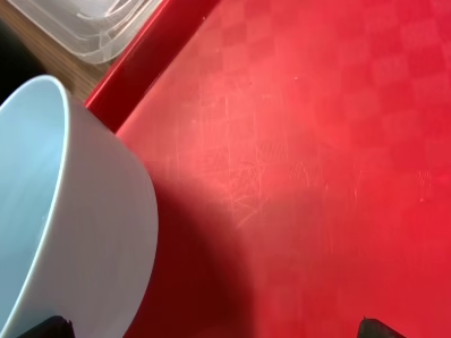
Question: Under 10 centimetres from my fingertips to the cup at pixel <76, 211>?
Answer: Yep

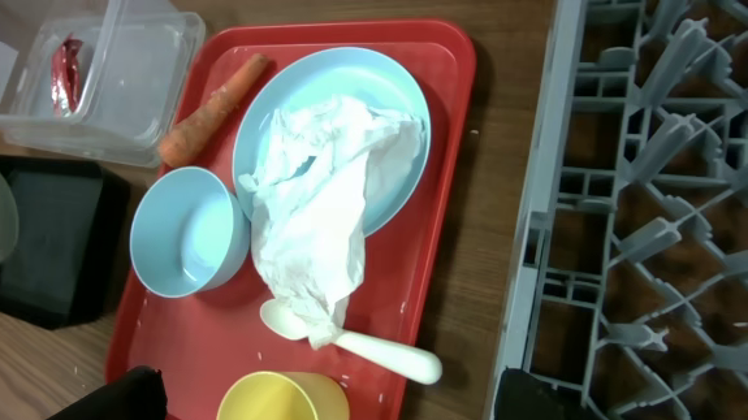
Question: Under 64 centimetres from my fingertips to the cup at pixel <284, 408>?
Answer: Yep

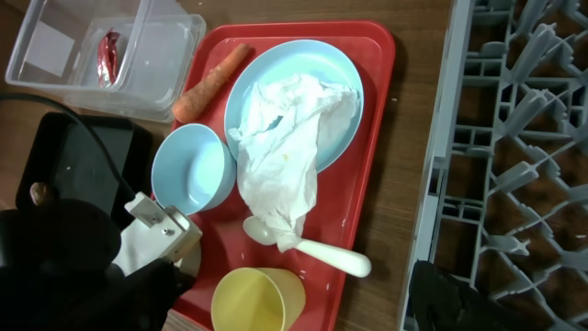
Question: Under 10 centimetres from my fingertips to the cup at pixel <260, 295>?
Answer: Nope

